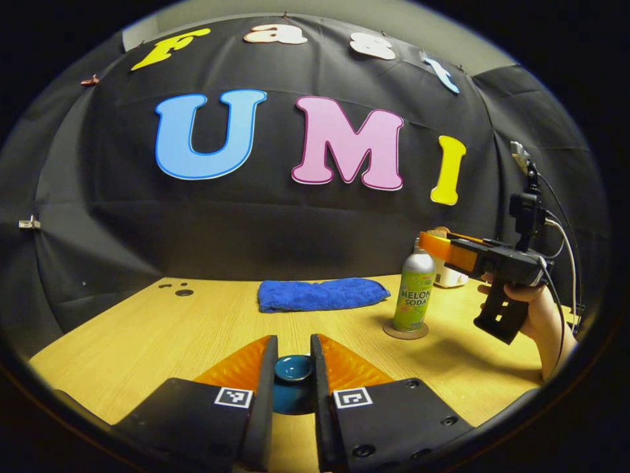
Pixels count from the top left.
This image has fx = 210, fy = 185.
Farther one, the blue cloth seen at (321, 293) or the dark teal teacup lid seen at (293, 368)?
the blue cloth
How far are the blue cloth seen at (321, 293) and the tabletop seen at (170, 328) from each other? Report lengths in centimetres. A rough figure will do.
37 cm
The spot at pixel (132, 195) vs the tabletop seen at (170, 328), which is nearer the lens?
the tabletop seen at (170, 328)
